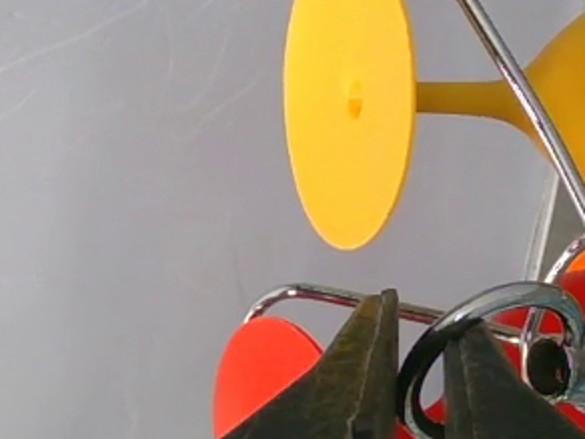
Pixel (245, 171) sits sixty-six centimetres from the camera.
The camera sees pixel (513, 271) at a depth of seventy-seven centimetres.
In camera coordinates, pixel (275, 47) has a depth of sixty-four centimetres.
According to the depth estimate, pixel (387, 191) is twenty-one centimetres from the camera.
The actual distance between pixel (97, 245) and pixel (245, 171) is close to twelve centimetres.
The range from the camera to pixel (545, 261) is sixty-eight centimetres.
